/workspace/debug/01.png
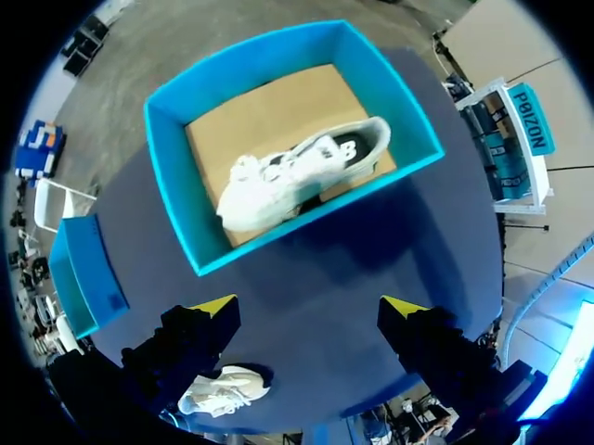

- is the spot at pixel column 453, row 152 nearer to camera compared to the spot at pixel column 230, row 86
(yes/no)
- No.
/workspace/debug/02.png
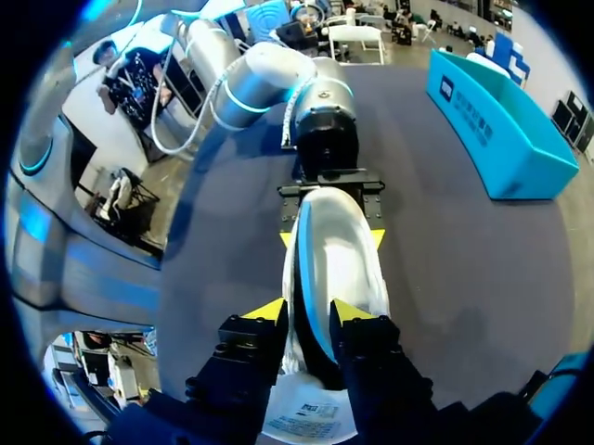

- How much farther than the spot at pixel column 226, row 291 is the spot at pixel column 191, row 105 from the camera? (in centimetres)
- Just about 176.4 cm.
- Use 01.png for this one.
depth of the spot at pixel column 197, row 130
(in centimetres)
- I'd say 31.6 cm.
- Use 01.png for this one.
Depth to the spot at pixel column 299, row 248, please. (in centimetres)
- About 35.4 cm.
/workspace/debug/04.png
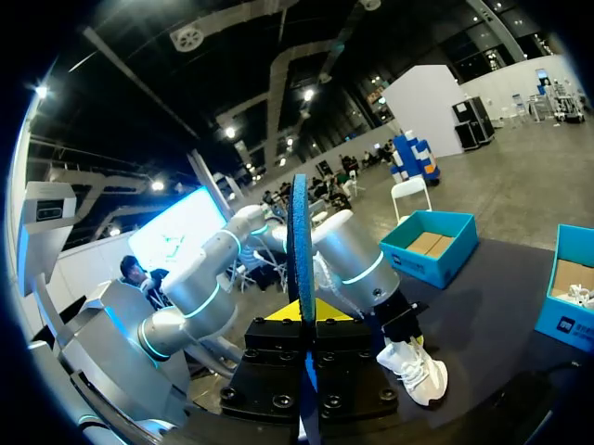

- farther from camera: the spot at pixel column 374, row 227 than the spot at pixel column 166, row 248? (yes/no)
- Yes.
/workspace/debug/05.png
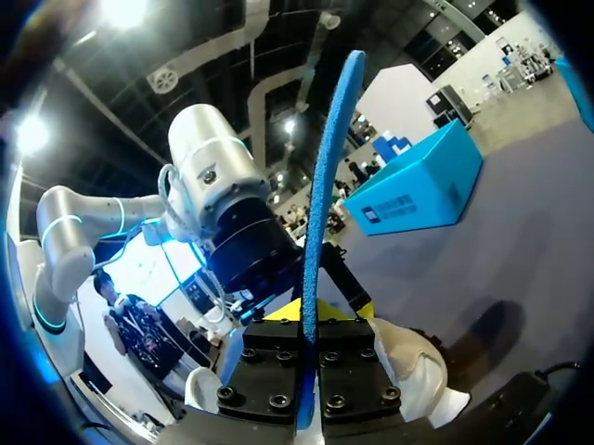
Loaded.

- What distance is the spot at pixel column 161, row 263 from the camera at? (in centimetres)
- The depth is 137.9 cm.
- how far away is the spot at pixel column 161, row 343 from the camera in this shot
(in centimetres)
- Depth: 95.6 cm.
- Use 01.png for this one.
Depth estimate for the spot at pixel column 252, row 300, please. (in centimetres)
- Depth: 35.5 cm.
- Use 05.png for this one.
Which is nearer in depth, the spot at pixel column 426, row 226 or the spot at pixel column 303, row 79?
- The nearer one is the spot at pixel column 426, row 226.
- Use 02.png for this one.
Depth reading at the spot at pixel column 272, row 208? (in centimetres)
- The camera is 31.1 cm from the spot at pixel column 272, row 208.
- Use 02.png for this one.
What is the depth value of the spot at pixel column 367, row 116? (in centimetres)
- Its depth is about 36.0 cm.
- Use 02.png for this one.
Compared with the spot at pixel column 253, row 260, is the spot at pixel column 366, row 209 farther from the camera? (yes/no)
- No.
